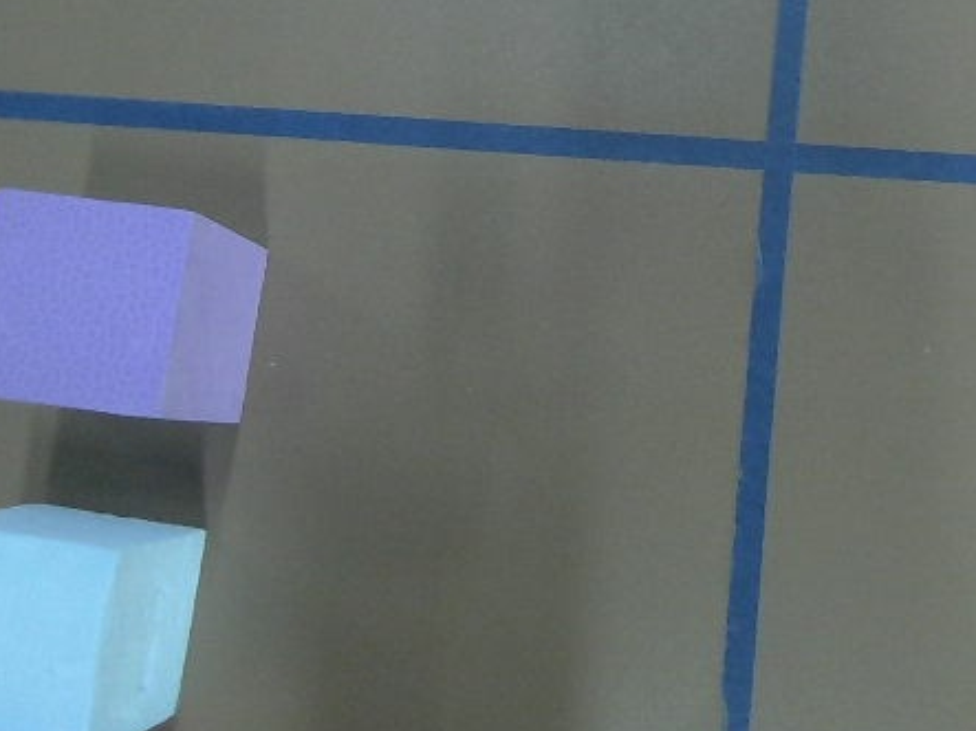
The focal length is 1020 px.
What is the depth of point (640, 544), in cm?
33.7
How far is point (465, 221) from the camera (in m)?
0.350
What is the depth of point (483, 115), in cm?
35.3
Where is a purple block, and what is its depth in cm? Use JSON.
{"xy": [111, 307], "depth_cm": 29.0}
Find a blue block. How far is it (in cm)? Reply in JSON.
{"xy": [47, 626], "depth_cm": 28.0}
